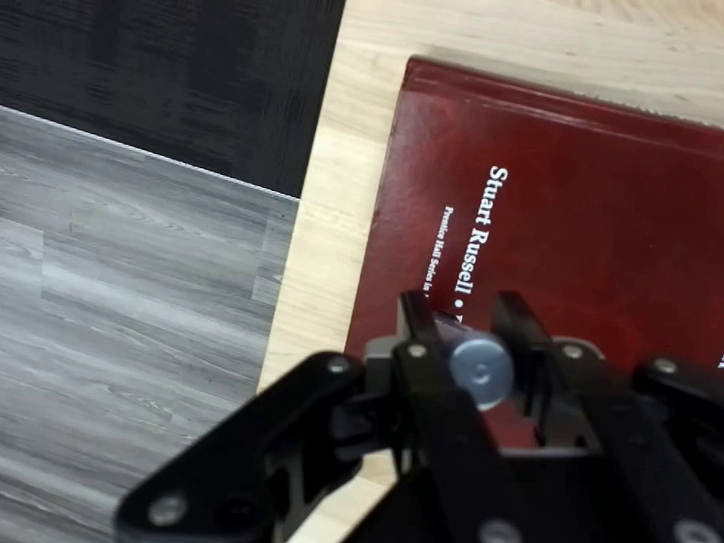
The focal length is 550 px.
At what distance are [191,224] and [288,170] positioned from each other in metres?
0.276

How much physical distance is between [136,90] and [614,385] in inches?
51.25

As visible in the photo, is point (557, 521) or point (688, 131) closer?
point (557, 521)

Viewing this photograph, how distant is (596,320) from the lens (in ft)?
0.872

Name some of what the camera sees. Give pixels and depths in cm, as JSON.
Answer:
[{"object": "black marker", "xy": [480, 372], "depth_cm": 14.7}]

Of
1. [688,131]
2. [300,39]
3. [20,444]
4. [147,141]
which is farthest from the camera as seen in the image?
[20,444]

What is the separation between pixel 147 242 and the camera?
1341mm

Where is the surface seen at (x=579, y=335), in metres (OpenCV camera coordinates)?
(0.106, 0.031, 0.270)

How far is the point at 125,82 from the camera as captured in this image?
121.6 cm

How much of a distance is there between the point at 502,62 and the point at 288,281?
167 millimetres

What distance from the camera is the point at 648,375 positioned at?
11.8 cm

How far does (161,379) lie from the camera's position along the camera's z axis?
4.813 feet

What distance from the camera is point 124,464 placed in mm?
1585

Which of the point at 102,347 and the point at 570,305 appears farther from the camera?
the point at 102,347

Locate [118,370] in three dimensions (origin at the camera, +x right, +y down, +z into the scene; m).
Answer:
(-0.653, 0.266, 1.483)

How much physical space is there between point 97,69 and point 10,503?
136.7 centimetres

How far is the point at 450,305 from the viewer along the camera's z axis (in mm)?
277

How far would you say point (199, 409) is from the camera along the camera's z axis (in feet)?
4.843
